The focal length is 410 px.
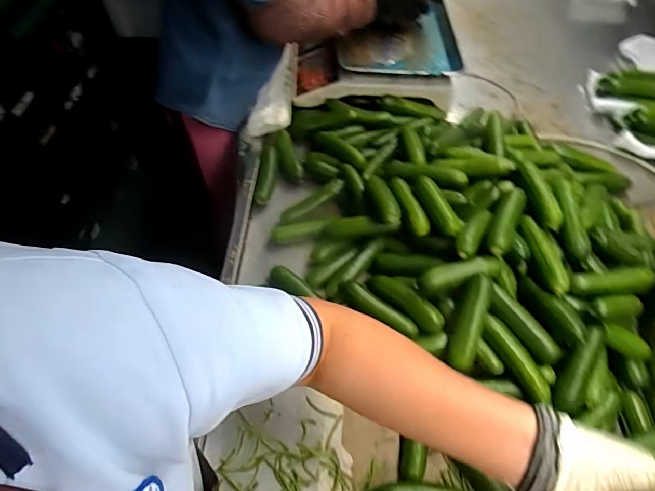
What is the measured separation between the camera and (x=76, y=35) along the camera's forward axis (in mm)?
1266

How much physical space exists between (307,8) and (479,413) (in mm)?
647

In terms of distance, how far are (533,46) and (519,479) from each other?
3.499 ft

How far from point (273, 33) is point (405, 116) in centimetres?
28.6

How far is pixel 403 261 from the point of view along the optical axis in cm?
59.6

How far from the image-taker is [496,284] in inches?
20.86

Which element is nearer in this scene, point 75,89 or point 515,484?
point 515,484

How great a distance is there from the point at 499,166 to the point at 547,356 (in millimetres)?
287

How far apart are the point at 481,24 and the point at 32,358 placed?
3.932 feet

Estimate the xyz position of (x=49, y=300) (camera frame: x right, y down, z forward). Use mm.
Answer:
(-121, 24, 180)

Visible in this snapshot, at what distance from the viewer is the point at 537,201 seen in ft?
1.873

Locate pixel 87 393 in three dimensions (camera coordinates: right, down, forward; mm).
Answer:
(-104, 64, 179)

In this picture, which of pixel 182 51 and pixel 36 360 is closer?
pixel 36 360

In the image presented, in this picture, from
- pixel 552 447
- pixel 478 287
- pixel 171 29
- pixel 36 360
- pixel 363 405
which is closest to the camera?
pixel 36 360

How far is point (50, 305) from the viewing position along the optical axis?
7.04 inches

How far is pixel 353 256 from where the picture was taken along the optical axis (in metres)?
0.621

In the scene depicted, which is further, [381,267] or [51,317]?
[381,267]

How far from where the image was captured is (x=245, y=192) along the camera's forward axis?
703 mm

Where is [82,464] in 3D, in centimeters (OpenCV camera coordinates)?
(-10.9, 9.7, 18.3)

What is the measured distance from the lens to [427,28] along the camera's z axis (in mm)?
852

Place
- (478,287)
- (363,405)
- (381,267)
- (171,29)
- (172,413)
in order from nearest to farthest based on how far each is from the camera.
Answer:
(172,413)
(363,405)
(478,287)
(381,267)
(171,29)

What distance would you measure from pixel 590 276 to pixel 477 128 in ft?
1.128

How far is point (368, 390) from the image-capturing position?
346mm
